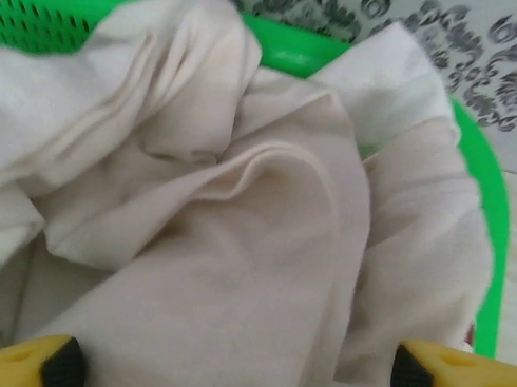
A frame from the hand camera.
The sideways correction needed to align the end effector with the white cloth at x=209, y=306 is 0.6 cm left.
To bring the tool in line with the green basket at x=31, y=3, nudge it left.
Counting only the direction the gripper points, the green basket at x=31, y=3 is ahead of the jaw tips by 15.8 cm.
The vertical component of the white cloth at x=209, y=306's offset from the gripper axis, in the wrist image, is 1.2 cm up.
